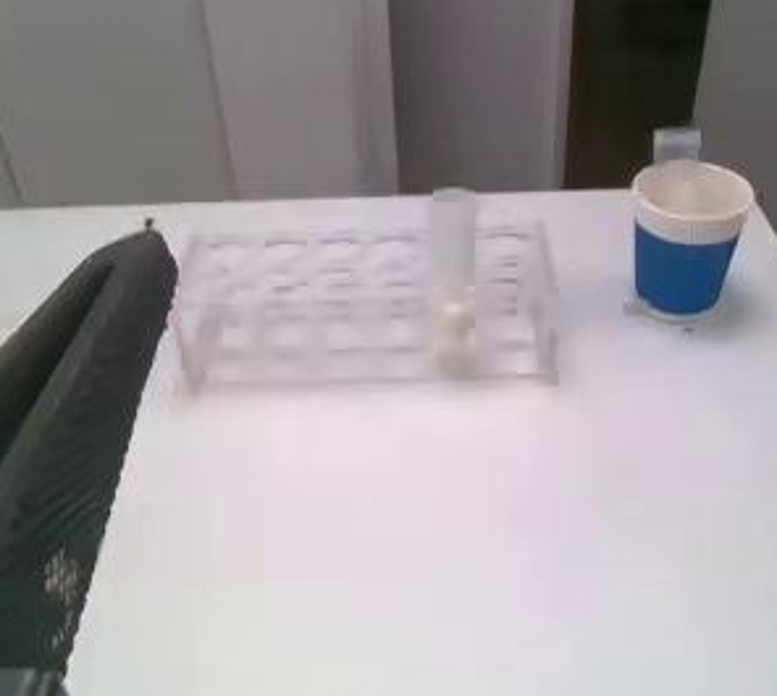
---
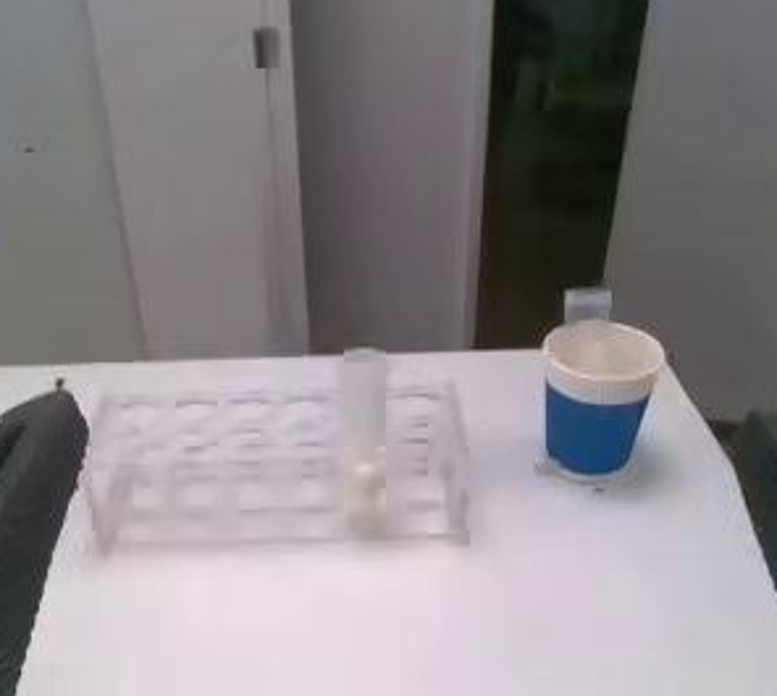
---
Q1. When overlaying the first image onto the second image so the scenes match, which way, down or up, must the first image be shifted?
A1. down

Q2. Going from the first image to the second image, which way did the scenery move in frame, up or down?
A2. down

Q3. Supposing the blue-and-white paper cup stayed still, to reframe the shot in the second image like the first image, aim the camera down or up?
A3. down

